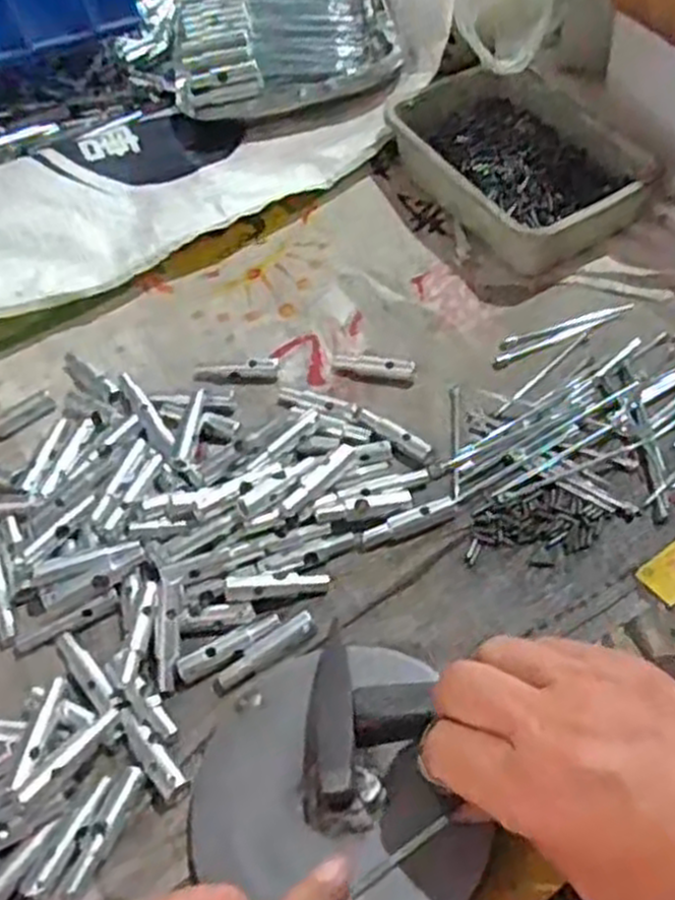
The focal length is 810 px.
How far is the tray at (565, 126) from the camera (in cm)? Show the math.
Endpoints: (430, 83), (608, 238)
Actual size ≈ 16.3 cm
Size in pixels = sqrt((608 - 430)^2 + (238 - 83)^2) = 236 px
Distance = focal length * actual size / size in pixels = 810 * 16.3 / 236 = 55.9 cm
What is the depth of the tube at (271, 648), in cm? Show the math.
Endpoints: (213, 687), (314, 620)
Actual size ≈ 5.7 cm
Size in pixels = sqrt((314 - 213)^2 + (687 - 620)^2) = 121 px
Distance = focal length * actual size / size in pixels = 810 * 5.7 / 121 = 38.2 cm
